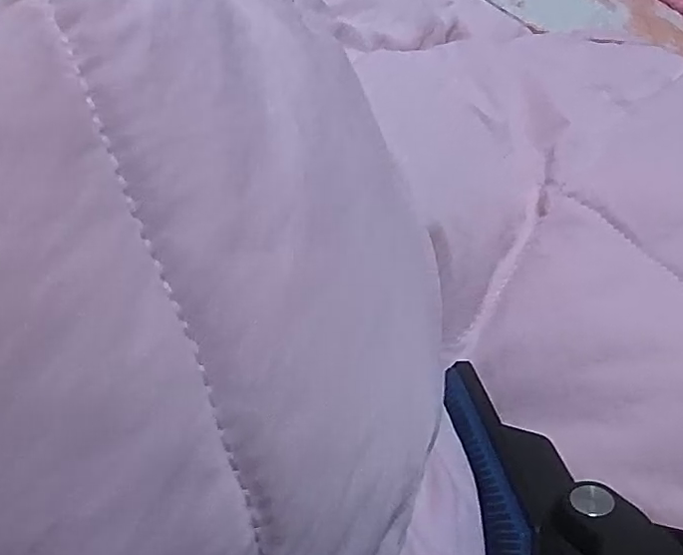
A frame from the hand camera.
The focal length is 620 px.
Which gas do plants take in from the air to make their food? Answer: Carbon dioxide
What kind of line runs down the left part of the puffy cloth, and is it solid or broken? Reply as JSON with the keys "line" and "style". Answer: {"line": "stitching", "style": "broken"}
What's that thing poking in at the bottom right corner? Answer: A gripper jaw
Tell me if pixel (551, 330) is beyond 90 millimeters from the camera. Yes or no? Answer: yes
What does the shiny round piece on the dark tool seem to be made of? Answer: Metal
Pixel (287, 386) vs the point at (599, 249), which is nearer the lens? Answer: pixel (287, 386)
What's the 3D distance the point at (599, 249) to pixel (339, 443)? Answer: about 87 millimeters
What's the distance from my viewpoint to pixel (352, 150)? Answer: about 92 millimeters
